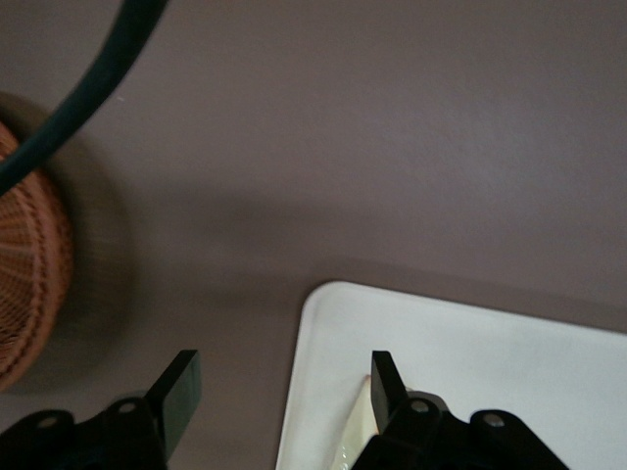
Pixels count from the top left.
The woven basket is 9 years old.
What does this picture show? A black two-fingered gripper is over a plain grey-brown surface, with part of a woven orange-brown basket on the left and a white tray holding a pale object at the lower right.
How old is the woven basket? The woven basket is 9 years old.
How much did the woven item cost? Can't tell from the photo.
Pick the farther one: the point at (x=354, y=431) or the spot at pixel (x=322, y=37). The point at (x=354, y=431)
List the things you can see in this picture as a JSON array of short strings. ["woven basket", "dark green curved handle or tube", "white tray", "pale object on the tray", "black gripper fingers", "grey-brown surface"]
